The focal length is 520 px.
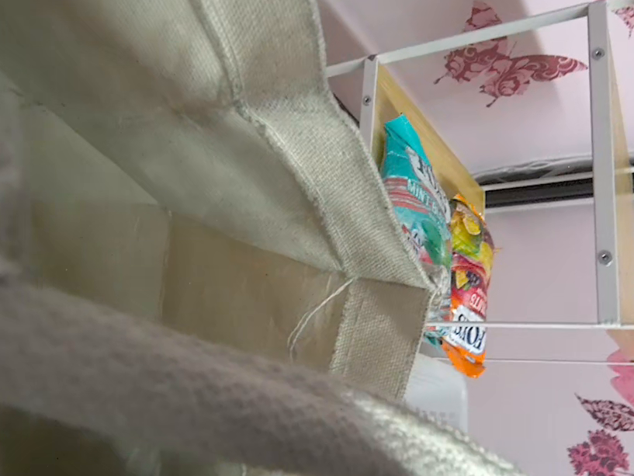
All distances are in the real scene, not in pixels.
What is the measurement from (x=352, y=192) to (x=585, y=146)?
0.733 metres

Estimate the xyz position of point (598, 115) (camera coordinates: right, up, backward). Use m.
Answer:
(0.177, 0.072, -0.309)

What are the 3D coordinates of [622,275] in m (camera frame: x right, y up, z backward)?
(0.183, -0.021, -0.289)

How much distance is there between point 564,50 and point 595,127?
0.338 m

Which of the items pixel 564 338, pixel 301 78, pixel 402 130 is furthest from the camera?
pixel 564 338

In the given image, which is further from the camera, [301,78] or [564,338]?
[564,338]

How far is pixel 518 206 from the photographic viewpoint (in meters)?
0.849

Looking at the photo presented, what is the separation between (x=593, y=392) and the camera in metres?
0.694

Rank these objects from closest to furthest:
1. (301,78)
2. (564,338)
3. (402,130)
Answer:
(301,78) < (402,130) < (564,338)

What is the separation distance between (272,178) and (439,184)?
0.361 metres

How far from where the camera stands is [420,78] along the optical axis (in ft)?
2.238

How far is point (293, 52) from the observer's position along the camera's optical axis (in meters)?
0.135

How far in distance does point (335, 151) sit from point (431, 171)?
308 millimetres

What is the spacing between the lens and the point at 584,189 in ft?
2.551

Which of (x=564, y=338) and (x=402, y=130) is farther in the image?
(x=564, y=338)

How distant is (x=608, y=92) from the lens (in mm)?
308

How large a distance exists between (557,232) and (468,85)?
0.288m

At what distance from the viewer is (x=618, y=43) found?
55.9cm

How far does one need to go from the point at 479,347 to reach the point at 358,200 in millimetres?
414

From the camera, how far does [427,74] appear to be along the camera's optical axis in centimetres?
67.2

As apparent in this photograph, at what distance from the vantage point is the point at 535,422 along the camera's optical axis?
728 mm

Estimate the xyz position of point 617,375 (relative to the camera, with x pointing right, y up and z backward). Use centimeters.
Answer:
(42.9, -18.2, -68.3)
